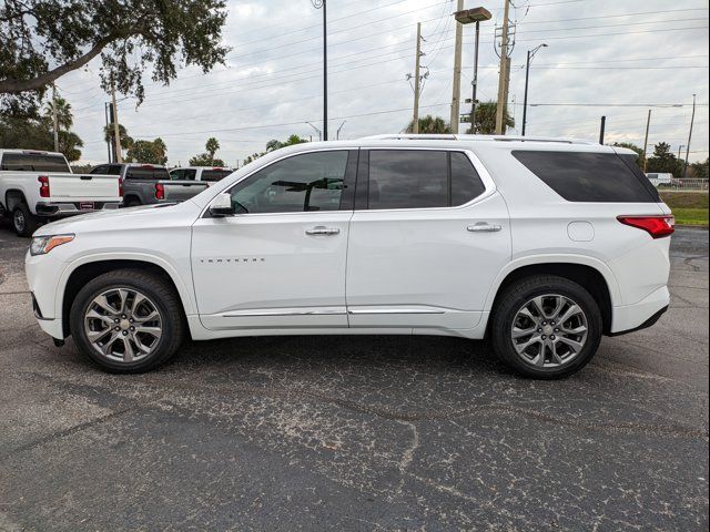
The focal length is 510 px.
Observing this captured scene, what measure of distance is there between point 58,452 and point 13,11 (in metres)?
16.4

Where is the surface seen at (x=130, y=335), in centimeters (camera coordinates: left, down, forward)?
(171, 53, 387)

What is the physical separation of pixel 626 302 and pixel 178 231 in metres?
3.34

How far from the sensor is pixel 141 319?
12.7 feet

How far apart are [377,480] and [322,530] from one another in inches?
17.8

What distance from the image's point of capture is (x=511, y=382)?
3.82m

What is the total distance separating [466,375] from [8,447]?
3041 millimetres

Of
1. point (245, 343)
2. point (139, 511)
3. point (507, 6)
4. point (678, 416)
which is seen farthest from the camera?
point (507, 6)

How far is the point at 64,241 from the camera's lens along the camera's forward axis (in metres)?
3.83

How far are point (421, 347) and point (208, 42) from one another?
14.9 meters

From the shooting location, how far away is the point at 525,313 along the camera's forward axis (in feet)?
12.3

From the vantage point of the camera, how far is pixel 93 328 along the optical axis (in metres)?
3.89

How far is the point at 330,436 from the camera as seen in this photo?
3.02 meters

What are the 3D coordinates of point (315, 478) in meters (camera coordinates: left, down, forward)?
(0.20, 1.09, 2.62)

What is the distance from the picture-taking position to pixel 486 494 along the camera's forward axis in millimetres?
2486

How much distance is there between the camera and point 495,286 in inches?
147

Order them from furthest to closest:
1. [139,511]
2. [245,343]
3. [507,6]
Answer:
1. [507,6]
2. [245,343]
3. [139,511]

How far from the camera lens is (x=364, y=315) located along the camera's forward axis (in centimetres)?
378

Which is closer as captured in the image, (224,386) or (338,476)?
(338,476)

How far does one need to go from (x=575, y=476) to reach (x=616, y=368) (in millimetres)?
1822

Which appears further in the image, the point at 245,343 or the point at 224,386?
the point at 245,343

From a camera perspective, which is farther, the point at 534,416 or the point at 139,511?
the point at 534,416

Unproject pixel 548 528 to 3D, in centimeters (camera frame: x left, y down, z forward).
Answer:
(-86, 116, 225)
